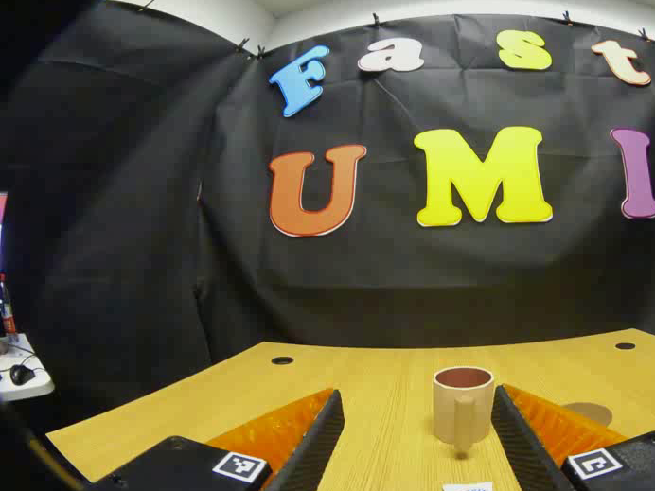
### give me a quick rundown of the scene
A gripper with orange and black fingers reaches over a wooden tabletop, with a beige mug near its right finger. Behind the table hangs a dark backdrop with large colorful letters on it. Part of a white surface shows at the left edge.

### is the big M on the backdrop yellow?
Yes, the big M is yellow.

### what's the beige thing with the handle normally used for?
It's normally used for holding drinks like coffee or tea.

### dist the point seen at (386, 394) to the point at (416, 443)?
Approx. 14.3 centimetres

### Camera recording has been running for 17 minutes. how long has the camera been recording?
The camera has been recording for 17 minutes.

